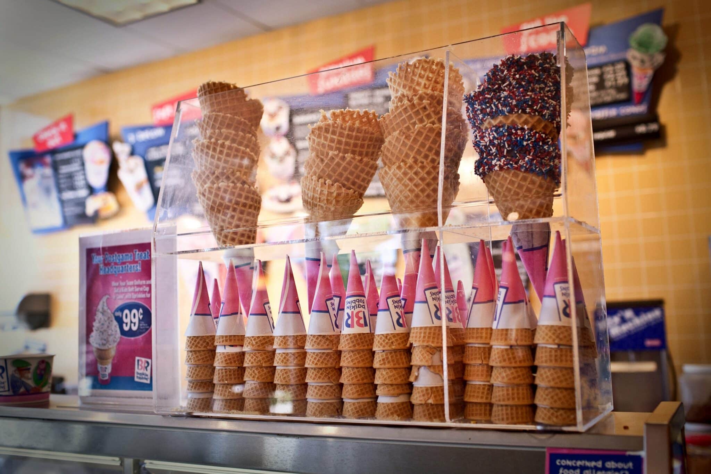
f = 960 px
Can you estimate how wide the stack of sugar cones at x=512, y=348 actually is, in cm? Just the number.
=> 5
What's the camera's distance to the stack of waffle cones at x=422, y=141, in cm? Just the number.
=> 126
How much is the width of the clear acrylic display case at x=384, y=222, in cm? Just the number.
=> 59
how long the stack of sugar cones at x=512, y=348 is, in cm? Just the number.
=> 22
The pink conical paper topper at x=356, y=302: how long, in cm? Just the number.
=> 11
